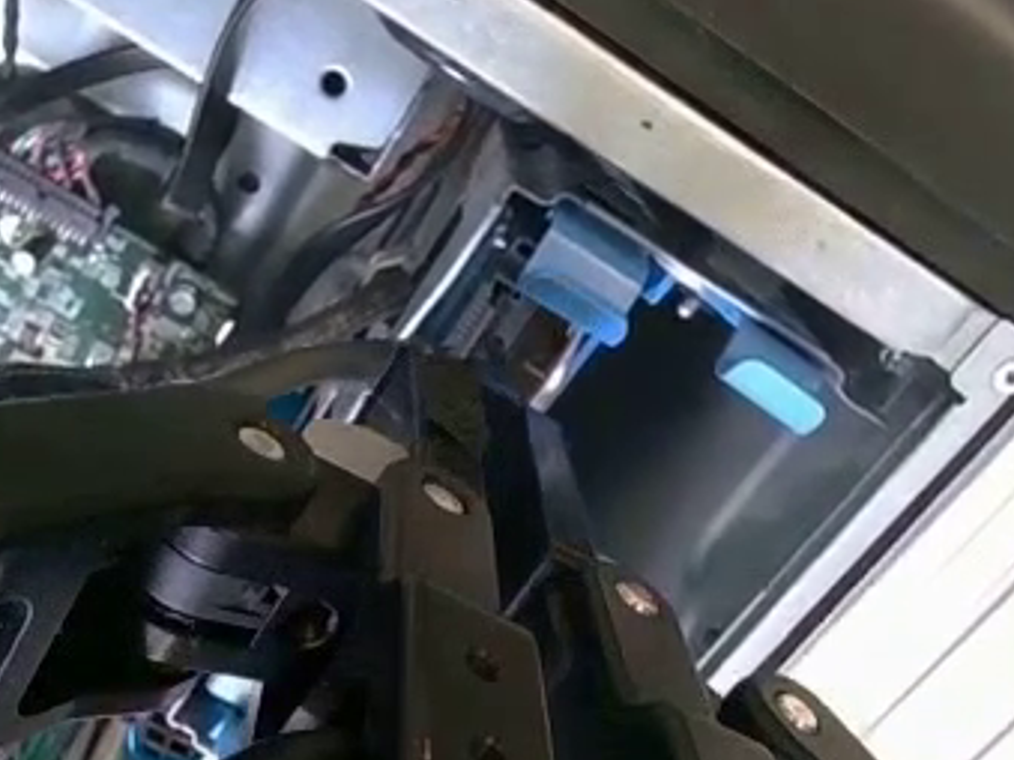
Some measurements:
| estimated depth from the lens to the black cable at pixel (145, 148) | 28.7 cm |
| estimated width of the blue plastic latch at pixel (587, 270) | 1.5 cm |
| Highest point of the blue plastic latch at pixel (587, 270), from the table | 15.8 cm |
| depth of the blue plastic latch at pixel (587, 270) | 16.5 cm |
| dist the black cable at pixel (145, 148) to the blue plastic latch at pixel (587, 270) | 16.2 cm |
